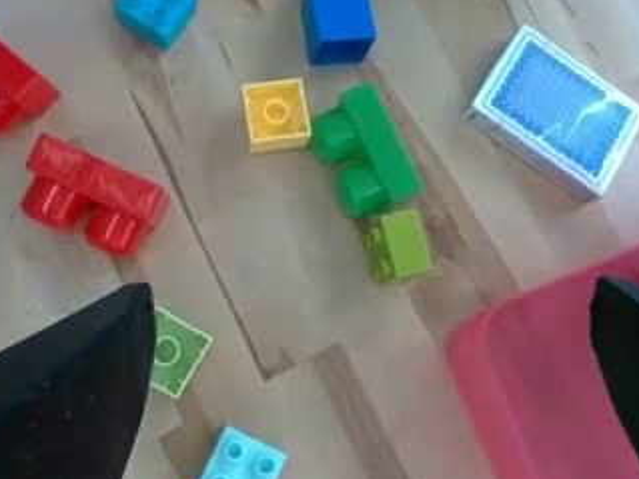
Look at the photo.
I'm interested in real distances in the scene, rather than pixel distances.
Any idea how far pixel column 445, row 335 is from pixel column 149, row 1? 9.3 in.
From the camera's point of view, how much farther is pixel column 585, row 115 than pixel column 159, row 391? 1.9 in.
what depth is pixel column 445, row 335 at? 13.9 in.
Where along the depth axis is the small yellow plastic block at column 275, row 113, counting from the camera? 13.5 in.
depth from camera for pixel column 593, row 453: 13.8 in.
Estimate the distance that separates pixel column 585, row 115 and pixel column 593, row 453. 7.4 in.
